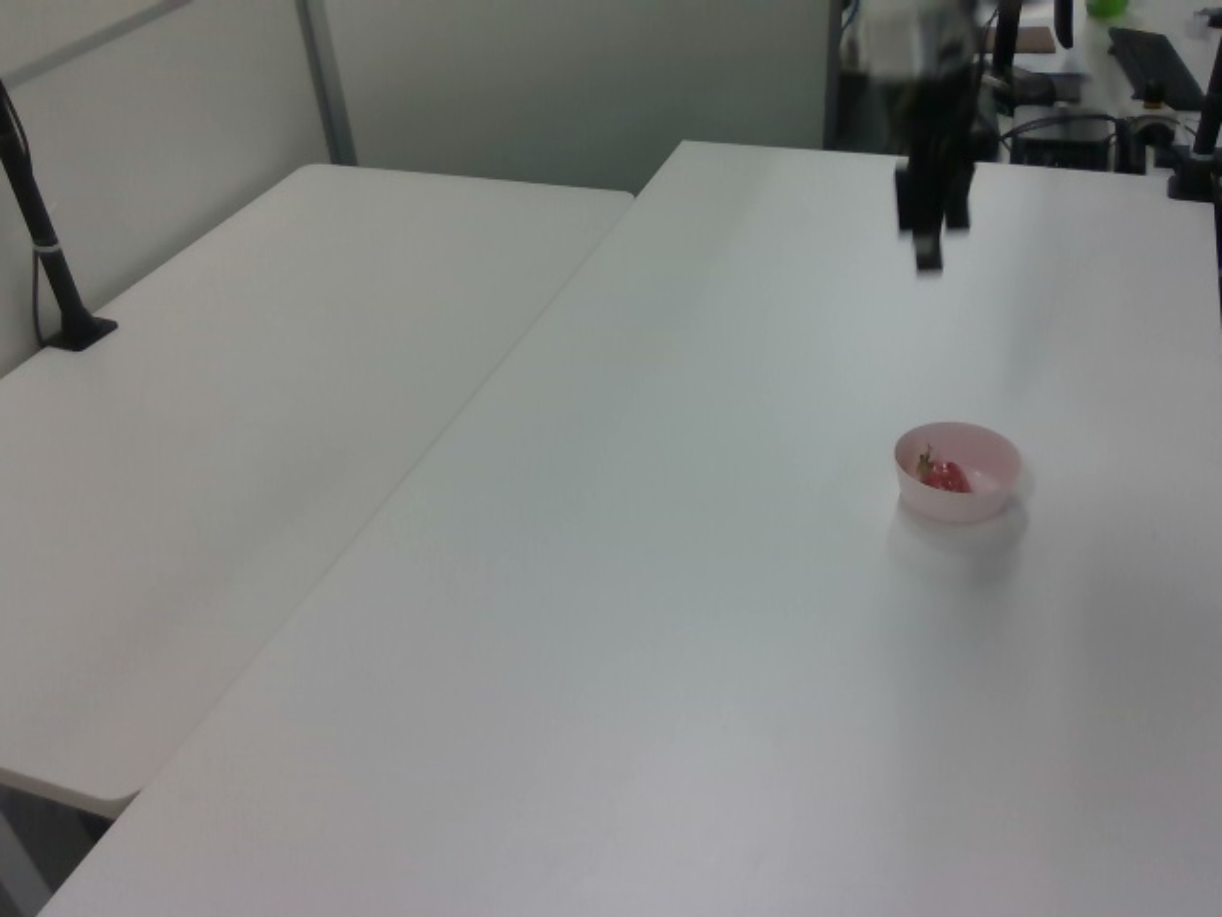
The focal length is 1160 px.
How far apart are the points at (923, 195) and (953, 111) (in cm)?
7.0
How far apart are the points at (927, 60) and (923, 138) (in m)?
0.063
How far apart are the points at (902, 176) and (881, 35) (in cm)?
11.0
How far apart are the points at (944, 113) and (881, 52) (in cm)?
7.0
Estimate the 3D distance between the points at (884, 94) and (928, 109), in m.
0.044
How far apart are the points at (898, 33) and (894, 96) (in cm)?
5.4
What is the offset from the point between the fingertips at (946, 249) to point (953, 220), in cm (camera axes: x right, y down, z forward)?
1.5, -3.1, 2.8
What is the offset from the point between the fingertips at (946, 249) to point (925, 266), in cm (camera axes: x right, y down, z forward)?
-3.0, 2.2, -4.4
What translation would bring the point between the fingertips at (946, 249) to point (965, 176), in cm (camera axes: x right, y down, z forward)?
1.4, -6.2, -0.9
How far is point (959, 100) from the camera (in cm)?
92.5
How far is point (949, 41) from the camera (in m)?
0.893
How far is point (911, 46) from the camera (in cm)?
90.0
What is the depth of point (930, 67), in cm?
91.6
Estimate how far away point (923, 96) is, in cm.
92.3
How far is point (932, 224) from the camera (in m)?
0.942
